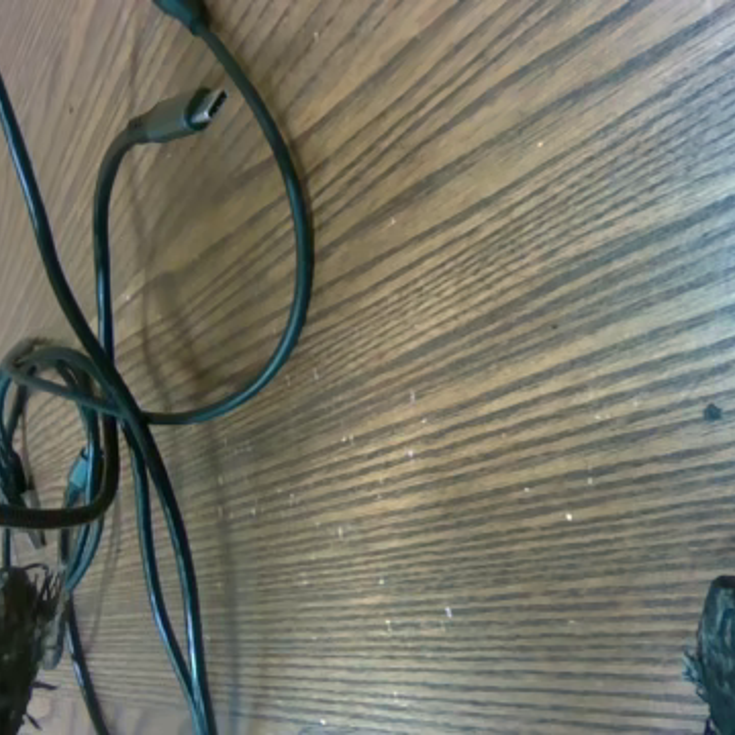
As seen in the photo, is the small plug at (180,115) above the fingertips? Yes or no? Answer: Yes.
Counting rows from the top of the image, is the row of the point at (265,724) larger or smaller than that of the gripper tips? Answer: Larger.
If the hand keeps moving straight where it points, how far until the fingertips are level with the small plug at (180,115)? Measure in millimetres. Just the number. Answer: 161
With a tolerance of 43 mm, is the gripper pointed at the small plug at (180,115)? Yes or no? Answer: No.
